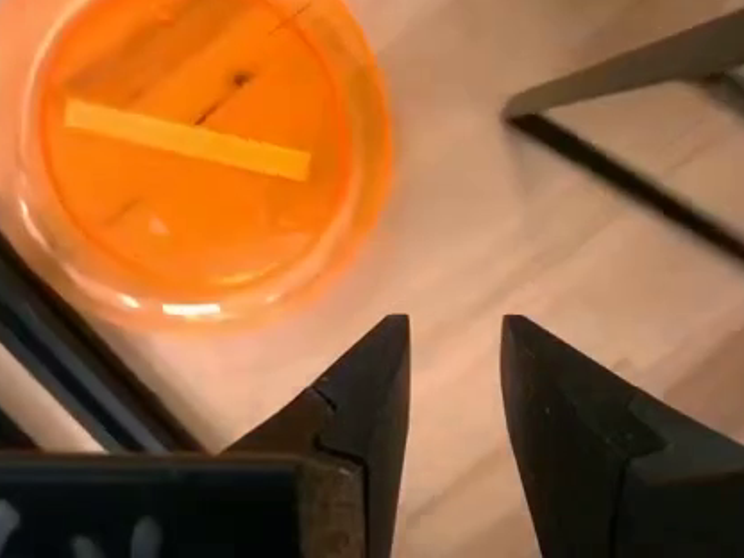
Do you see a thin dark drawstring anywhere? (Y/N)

N

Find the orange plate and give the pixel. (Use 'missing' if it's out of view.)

(192, 222)

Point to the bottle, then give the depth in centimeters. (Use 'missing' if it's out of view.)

missing

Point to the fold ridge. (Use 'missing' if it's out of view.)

missing

